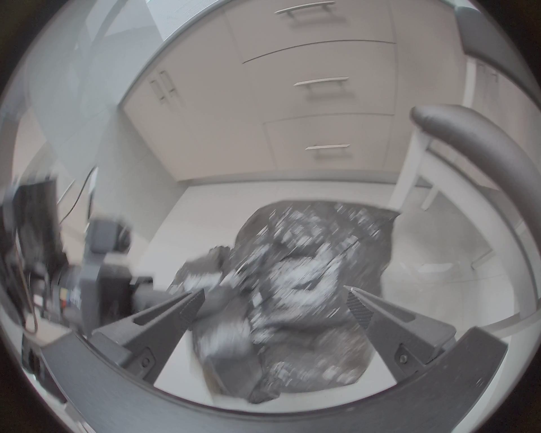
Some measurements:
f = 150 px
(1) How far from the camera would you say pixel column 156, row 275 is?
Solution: about 61.5 cm
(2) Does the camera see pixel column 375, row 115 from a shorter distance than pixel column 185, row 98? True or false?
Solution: true
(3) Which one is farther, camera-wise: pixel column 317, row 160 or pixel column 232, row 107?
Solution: pixel column 317, row 160
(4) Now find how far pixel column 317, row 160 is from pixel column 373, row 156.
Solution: about 22.2 cm
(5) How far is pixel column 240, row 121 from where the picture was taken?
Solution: about 50.2 cm
